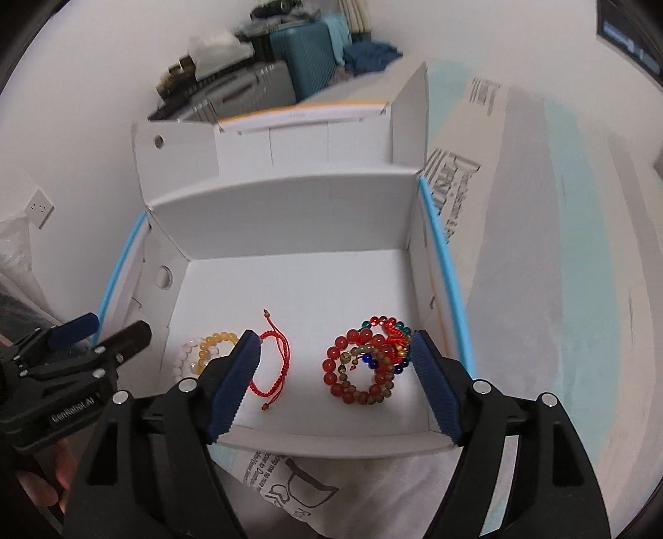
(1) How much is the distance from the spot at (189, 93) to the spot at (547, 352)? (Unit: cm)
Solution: 94.3 centimeters
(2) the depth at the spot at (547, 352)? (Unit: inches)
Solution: 8.7 inches
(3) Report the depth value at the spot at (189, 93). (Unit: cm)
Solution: 49.7 centimeters
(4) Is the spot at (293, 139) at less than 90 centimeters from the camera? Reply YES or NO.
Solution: YES
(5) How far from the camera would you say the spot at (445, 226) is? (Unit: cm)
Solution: 33.8 centimeters
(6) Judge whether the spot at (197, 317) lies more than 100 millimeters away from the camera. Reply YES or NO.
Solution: YES
